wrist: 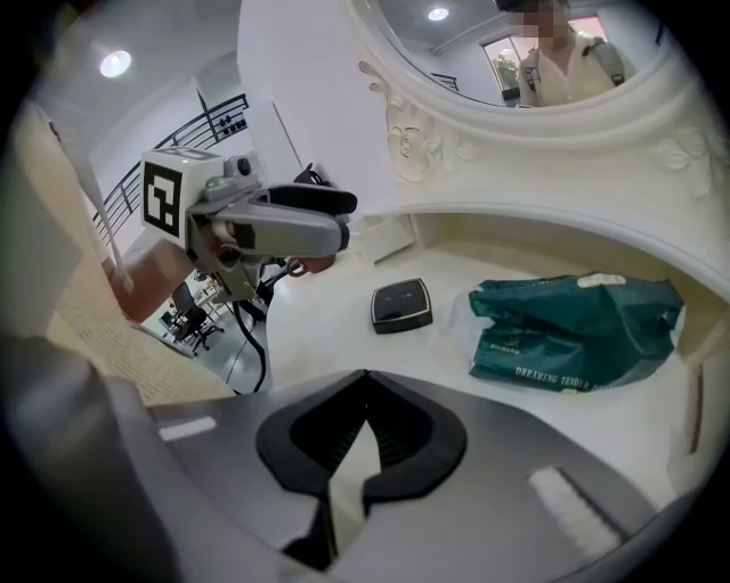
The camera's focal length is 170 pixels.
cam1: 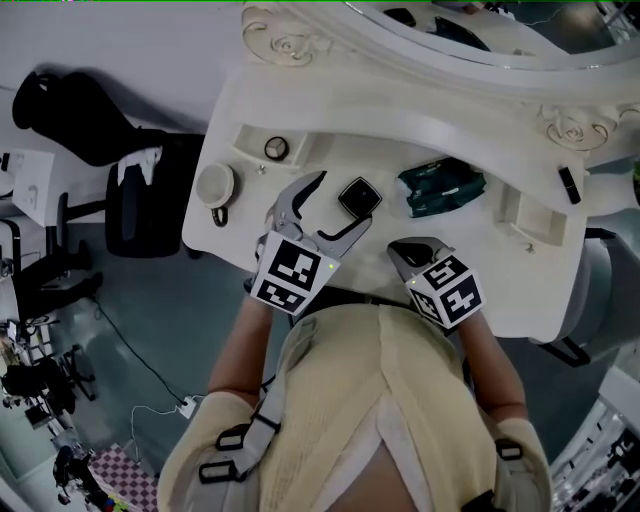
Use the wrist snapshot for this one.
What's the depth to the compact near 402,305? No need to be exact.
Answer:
approx. 18 centimetres
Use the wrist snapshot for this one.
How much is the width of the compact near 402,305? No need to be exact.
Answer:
approx. 6 centimetres
